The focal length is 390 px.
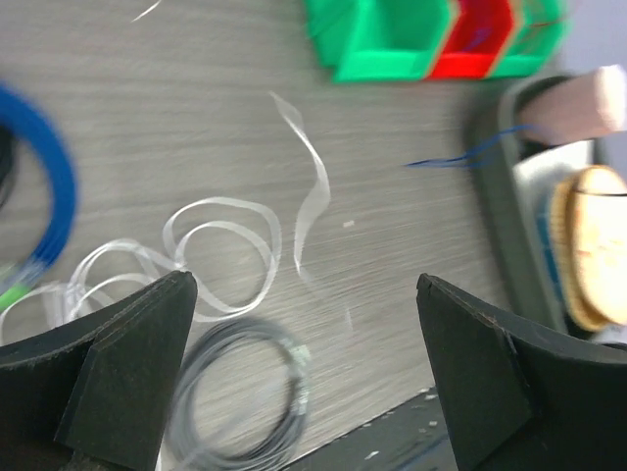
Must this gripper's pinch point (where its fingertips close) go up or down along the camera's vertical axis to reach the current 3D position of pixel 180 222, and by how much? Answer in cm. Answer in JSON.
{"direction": "up", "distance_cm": 3.0}

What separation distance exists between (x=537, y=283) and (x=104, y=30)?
50.0 centimetres

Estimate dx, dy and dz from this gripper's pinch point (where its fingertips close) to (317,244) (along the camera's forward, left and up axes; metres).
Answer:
(0.202, -0.006, 0.012)

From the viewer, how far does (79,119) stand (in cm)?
25.6

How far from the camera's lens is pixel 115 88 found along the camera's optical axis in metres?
0.27

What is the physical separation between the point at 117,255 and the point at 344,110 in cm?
24.7

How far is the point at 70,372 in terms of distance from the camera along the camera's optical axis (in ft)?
0.24

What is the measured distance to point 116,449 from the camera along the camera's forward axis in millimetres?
90

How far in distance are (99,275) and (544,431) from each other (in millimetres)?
262

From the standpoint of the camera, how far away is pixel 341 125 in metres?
0.38

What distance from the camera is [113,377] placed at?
88mm

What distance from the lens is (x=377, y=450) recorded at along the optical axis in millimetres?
368

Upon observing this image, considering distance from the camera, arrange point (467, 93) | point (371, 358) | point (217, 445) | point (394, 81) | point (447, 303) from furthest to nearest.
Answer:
point (467, 93), point (394, 81), point (371, 358), point (217, 445), point (447, 303)

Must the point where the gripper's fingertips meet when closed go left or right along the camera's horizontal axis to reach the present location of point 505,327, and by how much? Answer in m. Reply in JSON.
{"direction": "right", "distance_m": 0.049}

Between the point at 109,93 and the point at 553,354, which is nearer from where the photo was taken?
the point at 553,354

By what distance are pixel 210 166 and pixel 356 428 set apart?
269 millimetres

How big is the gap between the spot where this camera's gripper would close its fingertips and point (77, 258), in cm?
18.2

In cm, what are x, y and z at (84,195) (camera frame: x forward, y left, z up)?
(25.4, 15.3, 2.8)

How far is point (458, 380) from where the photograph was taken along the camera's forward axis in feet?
0.36

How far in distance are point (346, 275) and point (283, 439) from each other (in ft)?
0.49

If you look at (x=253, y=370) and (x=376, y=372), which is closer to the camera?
(x=253, y=370)

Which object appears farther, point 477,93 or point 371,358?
point 477,93

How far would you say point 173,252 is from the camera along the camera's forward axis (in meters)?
0.28

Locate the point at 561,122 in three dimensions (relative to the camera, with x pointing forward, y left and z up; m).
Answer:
(0.495, -0.322, 0.150)

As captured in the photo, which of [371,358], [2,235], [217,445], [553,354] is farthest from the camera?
[371,358]

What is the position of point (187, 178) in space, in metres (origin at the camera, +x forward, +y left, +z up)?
(0.293, 0.097, 0.045)

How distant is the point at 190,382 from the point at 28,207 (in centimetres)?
15.5
